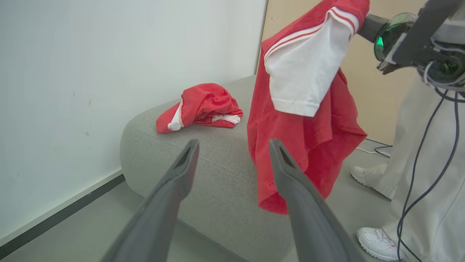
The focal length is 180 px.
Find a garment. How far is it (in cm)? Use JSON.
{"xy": [207, 107], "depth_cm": 43.1}
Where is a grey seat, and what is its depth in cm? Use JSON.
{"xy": [220, 211], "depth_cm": 41.3}
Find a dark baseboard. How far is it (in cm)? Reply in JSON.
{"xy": [51, 222], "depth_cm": 50.2}
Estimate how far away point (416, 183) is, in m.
0.470
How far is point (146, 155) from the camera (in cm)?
47.3
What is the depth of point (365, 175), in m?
0.915
